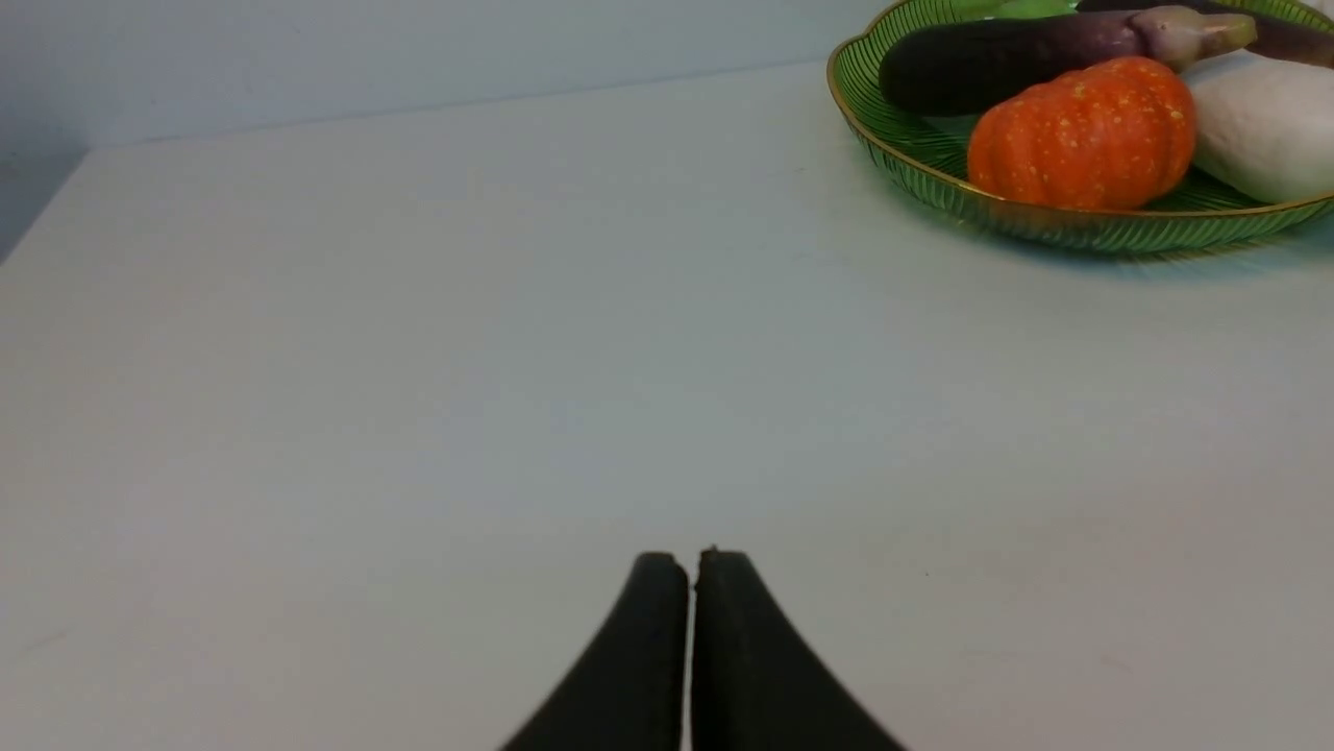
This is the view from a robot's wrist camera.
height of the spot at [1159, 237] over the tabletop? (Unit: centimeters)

2.0cm

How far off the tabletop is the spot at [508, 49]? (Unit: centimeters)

2.8cm

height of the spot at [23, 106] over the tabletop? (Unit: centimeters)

3.1cm

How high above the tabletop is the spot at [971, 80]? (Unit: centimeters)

3.6cm

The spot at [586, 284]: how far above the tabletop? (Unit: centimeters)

0.0cm

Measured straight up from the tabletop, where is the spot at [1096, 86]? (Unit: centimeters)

6.2cm

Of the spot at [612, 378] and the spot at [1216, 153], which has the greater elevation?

The spot at [1216, 153]

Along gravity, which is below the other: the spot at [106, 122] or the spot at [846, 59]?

The spot at [106, 122]

